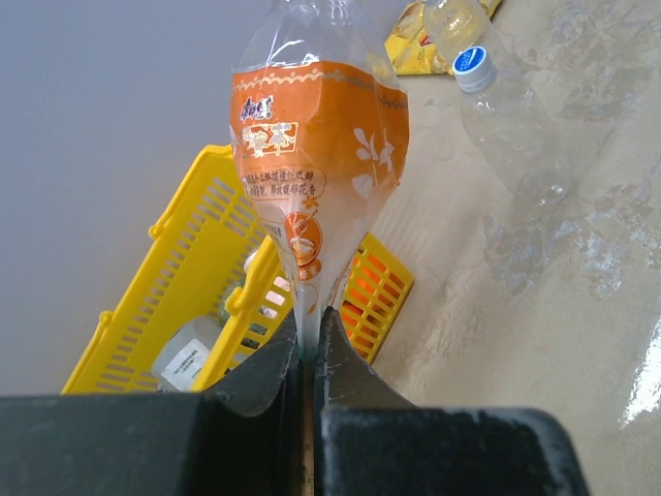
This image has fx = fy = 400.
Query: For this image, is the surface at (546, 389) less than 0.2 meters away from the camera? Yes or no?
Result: no
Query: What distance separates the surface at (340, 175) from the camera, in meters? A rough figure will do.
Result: Its depth is about 0.09 meters.
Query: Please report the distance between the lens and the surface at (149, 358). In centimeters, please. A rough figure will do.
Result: It's about 61 centimeters away.
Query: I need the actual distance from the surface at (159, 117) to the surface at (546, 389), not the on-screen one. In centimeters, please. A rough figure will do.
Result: That's roughly 62 centimeters.
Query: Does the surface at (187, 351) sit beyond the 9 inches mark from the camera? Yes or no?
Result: yes
